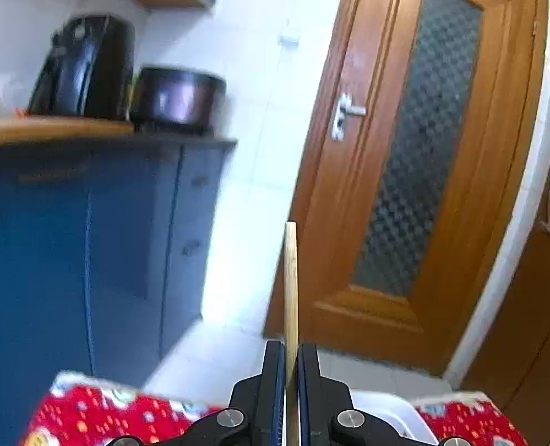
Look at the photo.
1. How far does the spot at (361, 356) lie from the point of view of this shot?
about 1369 mm
2. The spot at (546, 340) is how far from the camera?
about 745 mm
3. Distance to the spot at (258, 66) exceeds distance to the spot at (518, 409) by how much?
about 461 mm
4. Has the spot at (381, 21) got more than 500 mm of space between it and the camera? Answer yes or no.
yes
5. what's the real distance the spot at (322, 135) to the spot at (518, 409)
about 1173 mm
6. If I'm looking through this camera, how far away is the spot at (322, 135)?
about 1219 mm
